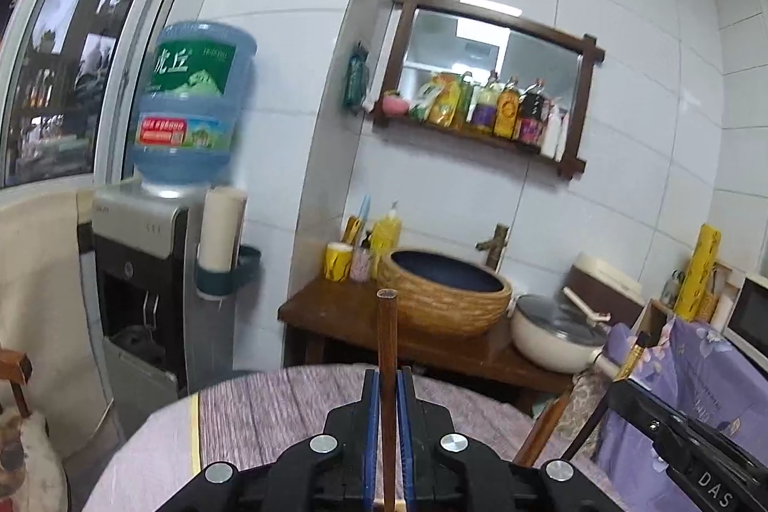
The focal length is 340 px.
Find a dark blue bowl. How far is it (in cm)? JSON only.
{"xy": [447, 290], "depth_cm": 77.1}
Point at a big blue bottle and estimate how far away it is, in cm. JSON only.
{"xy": [187, 107], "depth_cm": 53.7}
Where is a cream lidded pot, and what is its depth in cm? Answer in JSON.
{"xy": [558, 328], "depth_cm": 75.0}
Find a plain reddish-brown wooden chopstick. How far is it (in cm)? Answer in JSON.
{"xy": [386, 339], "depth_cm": 10.9}
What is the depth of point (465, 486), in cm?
6.3
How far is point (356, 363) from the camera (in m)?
0.885
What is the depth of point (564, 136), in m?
0.933
